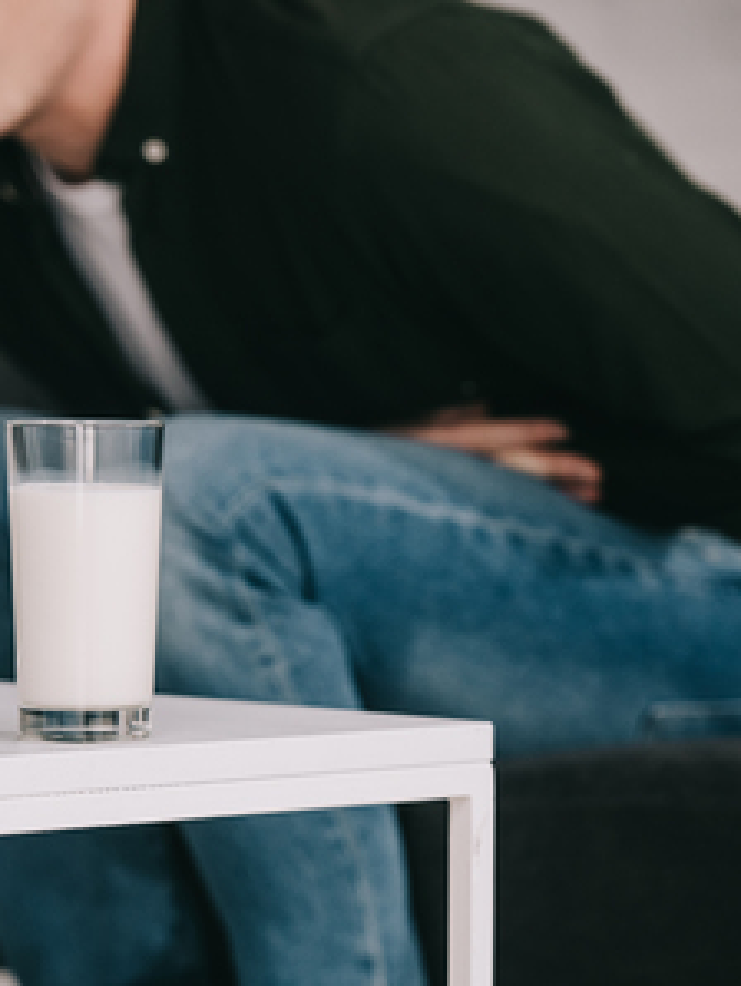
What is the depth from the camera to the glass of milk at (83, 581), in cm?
184.7
